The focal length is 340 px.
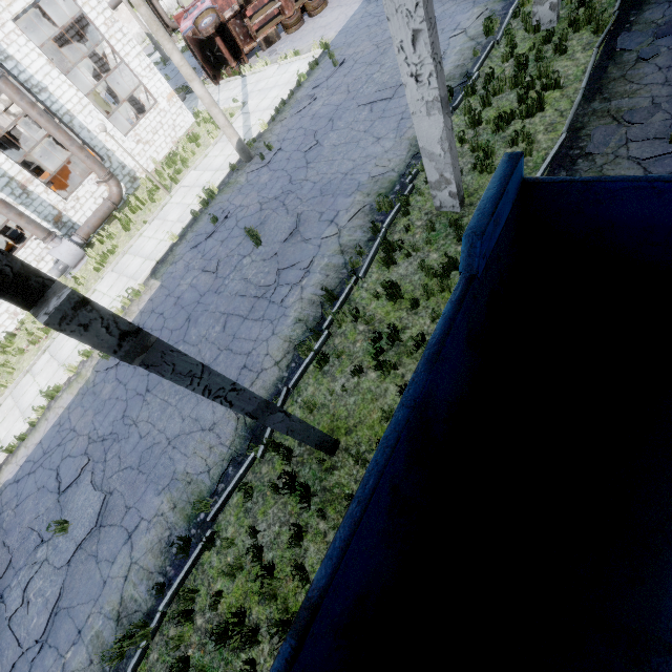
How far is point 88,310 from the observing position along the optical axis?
8.06 feet

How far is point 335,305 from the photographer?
7.92m

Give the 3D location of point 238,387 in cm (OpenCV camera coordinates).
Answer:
(-114, 61, 396)

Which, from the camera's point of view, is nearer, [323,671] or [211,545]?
[323,671]

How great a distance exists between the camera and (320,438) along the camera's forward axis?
18.4 feet

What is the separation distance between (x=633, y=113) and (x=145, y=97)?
23896 millimetres

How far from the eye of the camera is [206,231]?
12461 millimetres

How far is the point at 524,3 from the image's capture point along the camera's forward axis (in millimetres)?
10547

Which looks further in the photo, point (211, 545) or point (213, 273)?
point (213, 273)

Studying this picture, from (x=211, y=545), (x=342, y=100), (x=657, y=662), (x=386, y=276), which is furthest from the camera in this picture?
(x=342, y=100)

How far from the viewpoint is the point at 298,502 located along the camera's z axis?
18.4 ft

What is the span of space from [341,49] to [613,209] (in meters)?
17.2

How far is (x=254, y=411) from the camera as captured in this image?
426cm

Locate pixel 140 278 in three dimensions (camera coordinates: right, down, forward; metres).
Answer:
(-7.37, -2.15, 12.64)

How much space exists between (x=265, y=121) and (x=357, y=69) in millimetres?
4397

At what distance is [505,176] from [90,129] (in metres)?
20.8

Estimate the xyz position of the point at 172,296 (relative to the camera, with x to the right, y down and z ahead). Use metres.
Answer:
(-5.48, -1.32, 11.28)

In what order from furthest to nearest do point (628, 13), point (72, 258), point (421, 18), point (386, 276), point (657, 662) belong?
point (72, 258)
point (628, 13)
point (386, 276)
point (421, 18)
point (657, 662)

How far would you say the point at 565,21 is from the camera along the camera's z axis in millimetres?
9375

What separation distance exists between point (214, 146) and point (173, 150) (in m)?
3.91

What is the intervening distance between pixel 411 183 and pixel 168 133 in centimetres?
1710

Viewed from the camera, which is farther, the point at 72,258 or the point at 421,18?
the point at 72,258

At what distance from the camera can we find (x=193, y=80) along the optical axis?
37.5 ft
